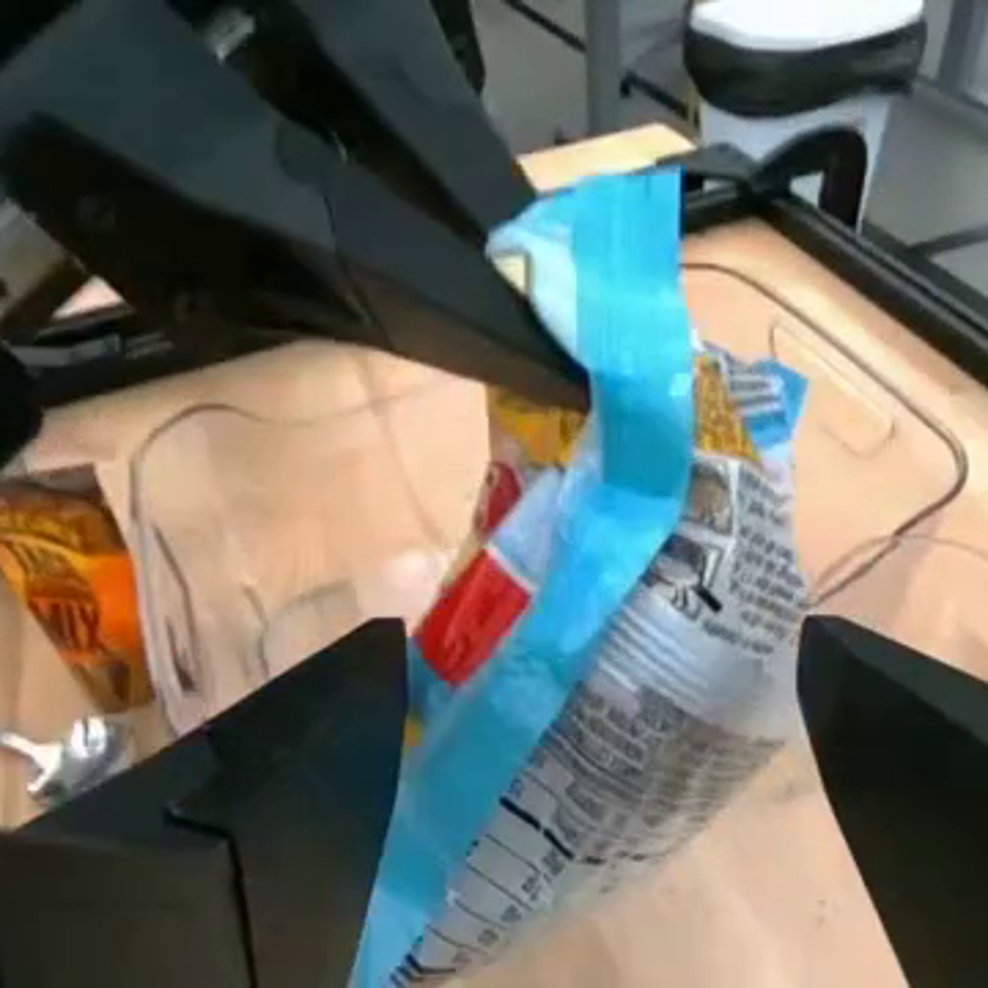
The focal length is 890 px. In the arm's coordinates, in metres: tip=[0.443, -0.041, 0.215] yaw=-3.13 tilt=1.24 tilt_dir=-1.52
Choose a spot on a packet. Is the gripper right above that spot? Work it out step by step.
Packet: at (654, 646)
Going straight down, the gripper lands at: (601, 650)
Offset right in the picture ~ 0.006 m
Offset up in the picture ~ -0.001 m
Picture right, in the arm's axes = (cos(yaw), sin(yaw)) = (cos(-3.13), sin(-3.13)) = (-1.000, -0.012)
Picture up, in the arm's axes = (-sin(yaw), cos(yaw)) = (0.012, -1.000)
Move = offset right * picture right + offset up * picture up = 0.006 * (-1.000, -0.012) + (-0.001) * (0.012, -1.000) = (-0.006, 0.001) m
Goal = tip + move = (0.443, -0.041) + (-0.006, 0.001) = (0.437, -0.040) m
Distance to move = sqrt((-0.006)**2 + 0.001**2) = 0.006 m
Lined up (within 0.02 m)? 0.006 < 0.02, so yes
